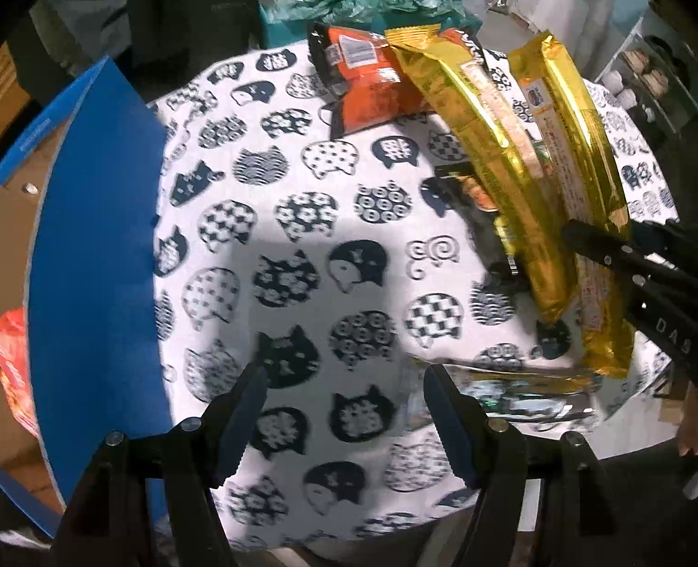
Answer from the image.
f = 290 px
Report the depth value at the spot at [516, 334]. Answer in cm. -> approx. 17.3 cm
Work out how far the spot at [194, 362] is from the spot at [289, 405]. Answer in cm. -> approx. 6.5 cm
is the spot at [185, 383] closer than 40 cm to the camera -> yes
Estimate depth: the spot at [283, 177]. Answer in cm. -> approx. 18.7 cm
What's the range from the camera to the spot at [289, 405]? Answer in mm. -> approx. 153 mm
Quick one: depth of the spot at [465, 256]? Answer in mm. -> approx. 191 mm
